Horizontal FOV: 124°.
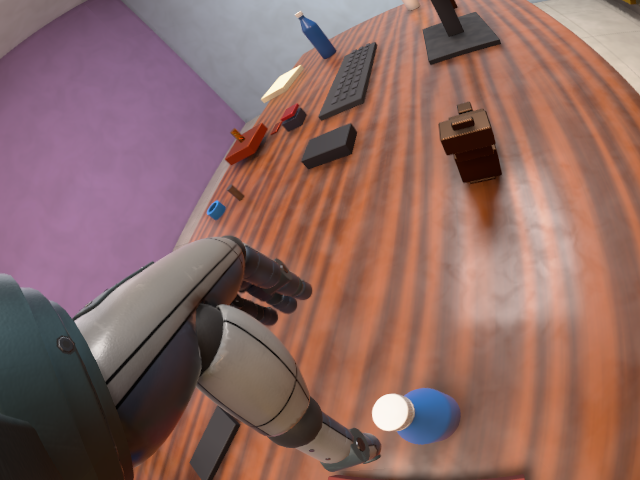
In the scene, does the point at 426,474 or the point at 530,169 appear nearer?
the point at 426,474

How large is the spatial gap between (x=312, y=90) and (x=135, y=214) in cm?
274.2

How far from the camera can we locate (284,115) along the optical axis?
840mm

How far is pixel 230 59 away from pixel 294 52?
0.938m

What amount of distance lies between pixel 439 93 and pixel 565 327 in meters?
0.517

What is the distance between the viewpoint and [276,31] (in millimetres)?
2962

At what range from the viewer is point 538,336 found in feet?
0.744

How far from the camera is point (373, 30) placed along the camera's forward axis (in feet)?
3.599

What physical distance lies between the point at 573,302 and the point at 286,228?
498mm

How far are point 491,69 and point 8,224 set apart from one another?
3488mm

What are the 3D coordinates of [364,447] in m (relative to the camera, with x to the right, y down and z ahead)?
(0.019, 0.088, 0.103)

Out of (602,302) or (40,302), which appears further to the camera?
(602,302)

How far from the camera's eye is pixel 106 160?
101.45 inches

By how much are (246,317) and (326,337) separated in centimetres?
32.1

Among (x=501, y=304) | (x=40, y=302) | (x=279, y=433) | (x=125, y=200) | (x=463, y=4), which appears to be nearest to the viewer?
(x=40, y=302)

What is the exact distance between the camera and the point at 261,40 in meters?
3.097

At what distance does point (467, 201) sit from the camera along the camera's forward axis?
0.367m

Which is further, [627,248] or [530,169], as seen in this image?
[530,169]

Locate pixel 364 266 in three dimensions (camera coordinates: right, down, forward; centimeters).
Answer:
(6.3, 3.8, 41.6)

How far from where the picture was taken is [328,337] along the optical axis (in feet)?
1.257

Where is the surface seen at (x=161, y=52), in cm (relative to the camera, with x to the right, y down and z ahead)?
(-224.1, -265.2, 316.1)

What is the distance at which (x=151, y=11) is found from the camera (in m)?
2.745

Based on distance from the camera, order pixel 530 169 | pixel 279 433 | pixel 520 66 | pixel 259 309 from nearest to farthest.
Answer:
pixel 279 433 → pixel 259 309 → pixel 530 169 → pixel 520 66
